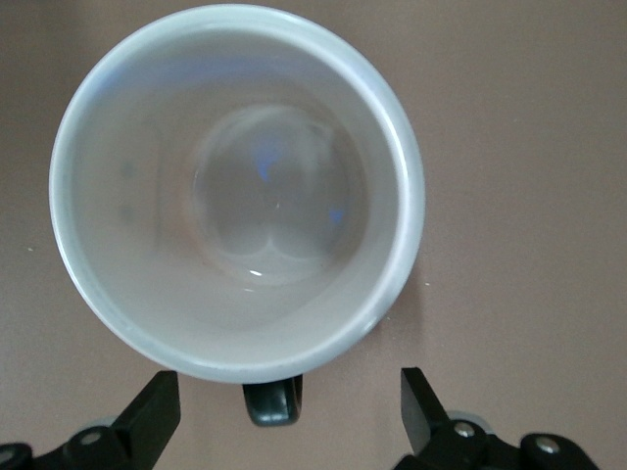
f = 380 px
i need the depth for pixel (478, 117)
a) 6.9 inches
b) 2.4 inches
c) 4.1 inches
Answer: a
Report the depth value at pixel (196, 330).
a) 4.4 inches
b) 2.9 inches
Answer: a
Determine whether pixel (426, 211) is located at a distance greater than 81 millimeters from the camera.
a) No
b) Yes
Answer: b
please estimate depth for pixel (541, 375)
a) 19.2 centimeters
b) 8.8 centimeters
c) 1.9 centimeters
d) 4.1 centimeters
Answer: a
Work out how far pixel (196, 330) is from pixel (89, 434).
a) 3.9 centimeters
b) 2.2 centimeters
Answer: a
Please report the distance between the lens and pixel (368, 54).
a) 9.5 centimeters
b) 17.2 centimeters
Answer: b
